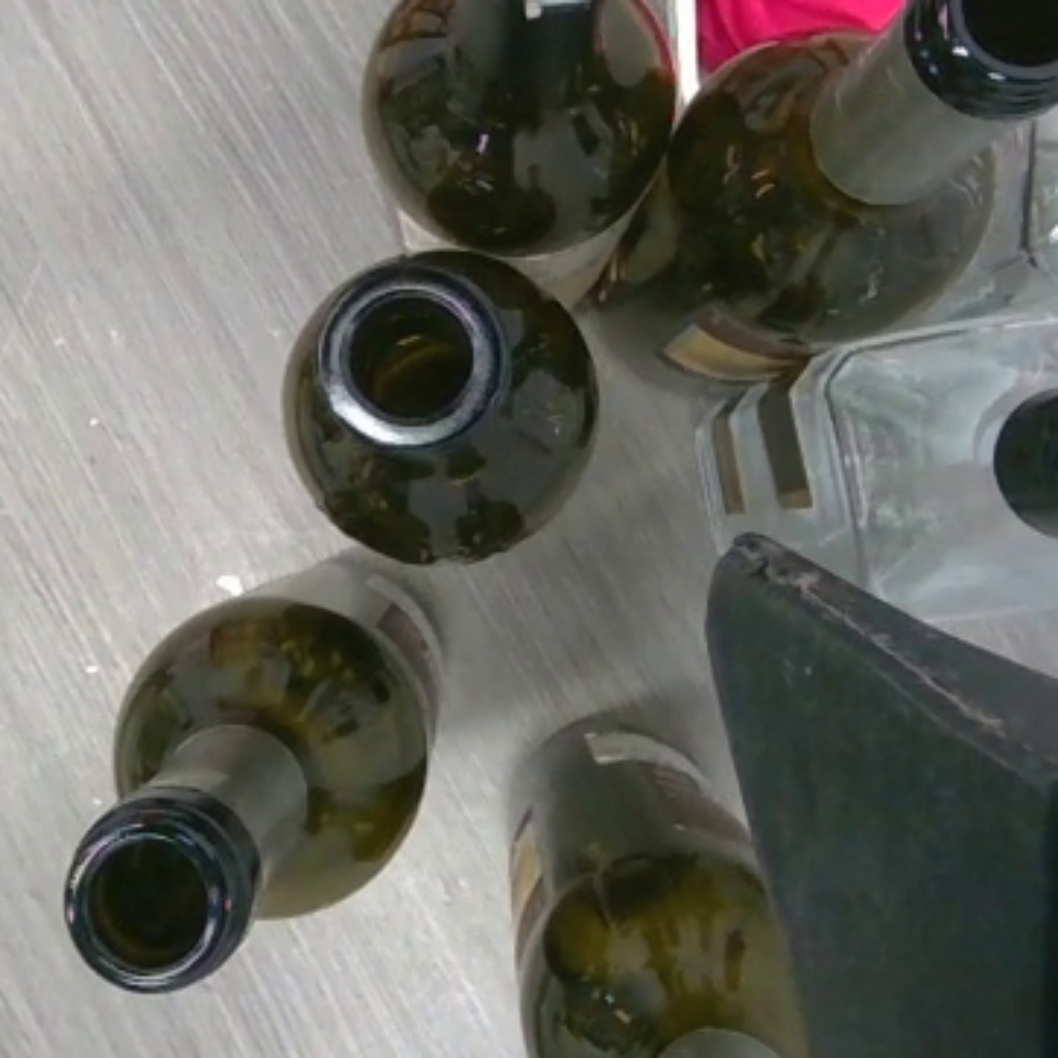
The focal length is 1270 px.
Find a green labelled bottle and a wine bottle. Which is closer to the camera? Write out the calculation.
Green labelled bottle: pixel (816, 223), depth ≈ 27.4 cm
Wine bottle: pixel (524, 65), depth ≈ 23.3 cm
Compare the depths: 23.3 < 27.4
Closer: wine bottle
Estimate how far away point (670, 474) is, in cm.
47.1
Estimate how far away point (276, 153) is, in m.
0.494
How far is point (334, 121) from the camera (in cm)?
49.3
